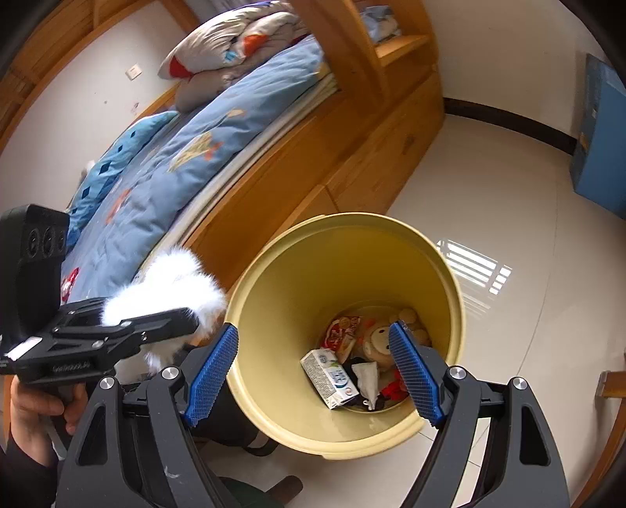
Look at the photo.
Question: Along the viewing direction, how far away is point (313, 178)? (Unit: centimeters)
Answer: around 41 centimetres

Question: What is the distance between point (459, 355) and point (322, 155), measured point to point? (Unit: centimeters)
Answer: around 37 centimetres

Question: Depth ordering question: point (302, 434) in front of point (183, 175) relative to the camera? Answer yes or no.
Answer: yes

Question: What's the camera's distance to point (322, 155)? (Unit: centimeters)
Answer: around 40 centimetres

